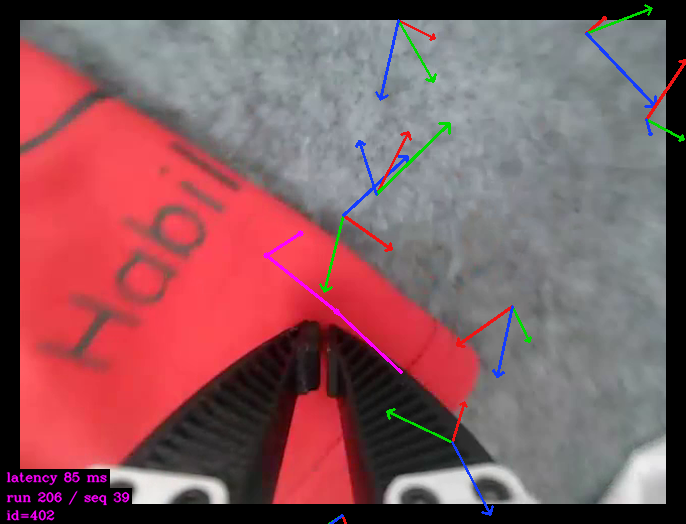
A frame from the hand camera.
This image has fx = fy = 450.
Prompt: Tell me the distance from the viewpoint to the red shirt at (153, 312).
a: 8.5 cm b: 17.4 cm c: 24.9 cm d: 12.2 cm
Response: d

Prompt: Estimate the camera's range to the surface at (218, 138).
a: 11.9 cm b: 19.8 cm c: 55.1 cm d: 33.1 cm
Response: a

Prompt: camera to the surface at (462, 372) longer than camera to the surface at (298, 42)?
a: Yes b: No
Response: a

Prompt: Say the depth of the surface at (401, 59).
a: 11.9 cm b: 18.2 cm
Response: a

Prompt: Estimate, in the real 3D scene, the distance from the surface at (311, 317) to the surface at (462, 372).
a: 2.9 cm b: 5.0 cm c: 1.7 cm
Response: b

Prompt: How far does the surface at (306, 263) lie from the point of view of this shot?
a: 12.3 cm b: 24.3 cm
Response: a

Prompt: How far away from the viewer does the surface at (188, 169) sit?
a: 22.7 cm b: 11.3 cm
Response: b

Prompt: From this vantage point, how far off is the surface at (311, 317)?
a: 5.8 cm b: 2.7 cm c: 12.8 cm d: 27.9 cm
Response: c

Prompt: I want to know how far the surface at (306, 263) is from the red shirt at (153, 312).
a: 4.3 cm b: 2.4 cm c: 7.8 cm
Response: a

